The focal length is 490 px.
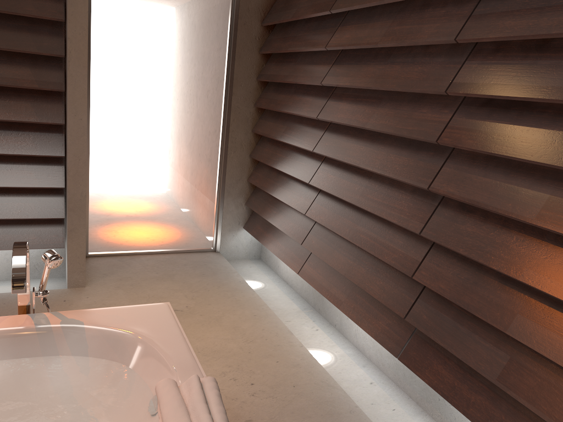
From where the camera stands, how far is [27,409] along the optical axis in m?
1.25

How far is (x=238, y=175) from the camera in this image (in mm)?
3713

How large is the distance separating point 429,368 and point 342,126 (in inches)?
52.6

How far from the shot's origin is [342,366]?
8.27ft

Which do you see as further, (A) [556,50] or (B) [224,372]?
(B) [224,372]

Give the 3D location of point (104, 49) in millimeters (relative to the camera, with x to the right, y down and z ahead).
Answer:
(-1138, -1039, 3138)

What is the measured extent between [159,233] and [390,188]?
77.2 inches

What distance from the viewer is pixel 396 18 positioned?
2223 millimetres

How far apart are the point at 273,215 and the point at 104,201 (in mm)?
1177

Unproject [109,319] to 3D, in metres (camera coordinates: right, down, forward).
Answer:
(-0.56, 0.35, 1.58)

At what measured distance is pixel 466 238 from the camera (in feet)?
5.92

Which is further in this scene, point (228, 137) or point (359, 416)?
point (228, 137)

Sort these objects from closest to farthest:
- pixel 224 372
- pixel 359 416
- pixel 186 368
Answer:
pixel 186 368 < pixel 359 416 < pixel 224 372

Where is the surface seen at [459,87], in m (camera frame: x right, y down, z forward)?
(0.66, -0.46, 1.80)

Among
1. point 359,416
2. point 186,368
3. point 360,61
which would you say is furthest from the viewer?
point 360,61

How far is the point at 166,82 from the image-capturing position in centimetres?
335

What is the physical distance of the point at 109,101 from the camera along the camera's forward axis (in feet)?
10.6

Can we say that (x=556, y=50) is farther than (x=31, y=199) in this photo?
No

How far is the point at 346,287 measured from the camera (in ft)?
8.52

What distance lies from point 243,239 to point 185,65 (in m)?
1.38

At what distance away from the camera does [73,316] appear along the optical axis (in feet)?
5.14

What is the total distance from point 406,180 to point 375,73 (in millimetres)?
583

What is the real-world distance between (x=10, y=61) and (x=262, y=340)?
206cm
